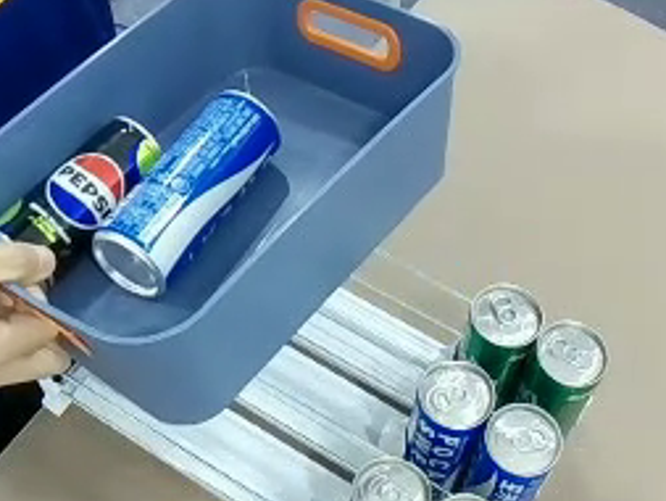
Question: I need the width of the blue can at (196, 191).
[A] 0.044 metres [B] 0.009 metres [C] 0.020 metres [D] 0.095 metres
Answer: A

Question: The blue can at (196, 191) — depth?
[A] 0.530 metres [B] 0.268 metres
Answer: A

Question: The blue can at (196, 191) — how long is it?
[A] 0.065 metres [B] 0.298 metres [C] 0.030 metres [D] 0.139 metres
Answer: D

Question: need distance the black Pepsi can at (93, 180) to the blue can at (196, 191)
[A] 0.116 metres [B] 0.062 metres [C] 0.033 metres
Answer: B

